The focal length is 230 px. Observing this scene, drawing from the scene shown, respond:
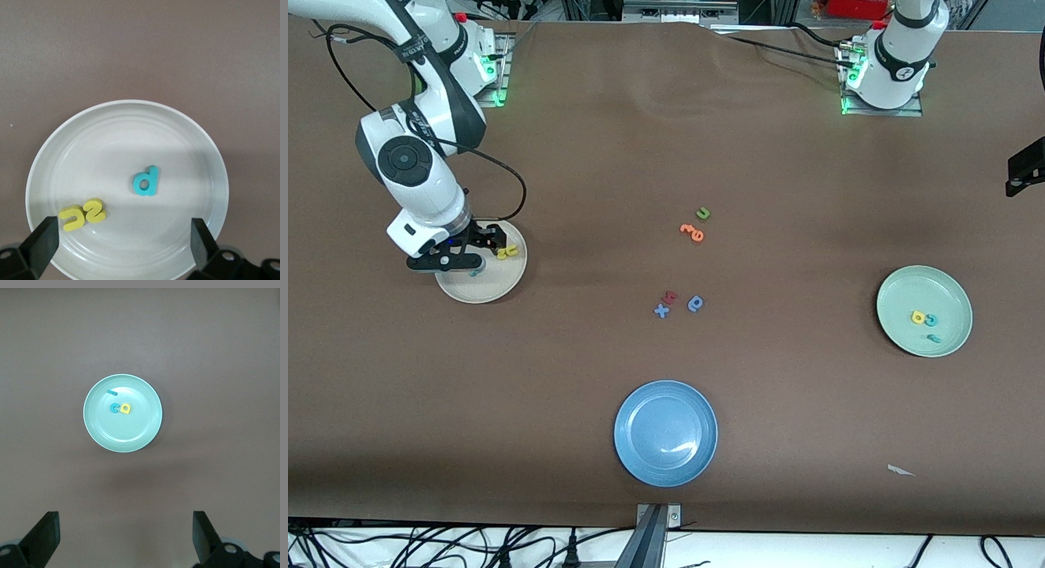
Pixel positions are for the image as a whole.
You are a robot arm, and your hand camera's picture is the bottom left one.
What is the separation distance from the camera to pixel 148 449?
60.5 centimetres

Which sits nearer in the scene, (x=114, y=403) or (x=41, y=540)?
(x=41, y=540)

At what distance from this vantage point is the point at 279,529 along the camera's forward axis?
640mm

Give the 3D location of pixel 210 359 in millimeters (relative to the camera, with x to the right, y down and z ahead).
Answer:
(177, -172, 568)

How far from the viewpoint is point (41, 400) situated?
0.587 m

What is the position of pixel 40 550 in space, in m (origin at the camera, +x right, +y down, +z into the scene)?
(-0.054, 0.067, 0.122)

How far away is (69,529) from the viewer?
0.643 meters

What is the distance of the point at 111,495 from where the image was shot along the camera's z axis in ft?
2.056

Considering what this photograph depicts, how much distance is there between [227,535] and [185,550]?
0.430 ft

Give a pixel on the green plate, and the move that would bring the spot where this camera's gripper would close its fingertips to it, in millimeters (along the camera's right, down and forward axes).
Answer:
(145, 428), offset (24, -63, 424)

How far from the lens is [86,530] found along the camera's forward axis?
2.112 ft

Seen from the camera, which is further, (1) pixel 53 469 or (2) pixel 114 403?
(1) pixel 53 469

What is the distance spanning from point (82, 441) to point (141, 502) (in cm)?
23.6

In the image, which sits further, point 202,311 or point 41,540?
point 202,311

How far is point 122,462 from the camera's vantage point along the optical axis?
24.07 inches

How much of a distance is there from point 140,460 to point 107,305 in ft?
1.308

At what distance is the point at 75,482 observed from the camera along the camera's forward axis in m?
0.621

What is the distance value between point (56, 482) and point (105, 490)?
0.139 meters
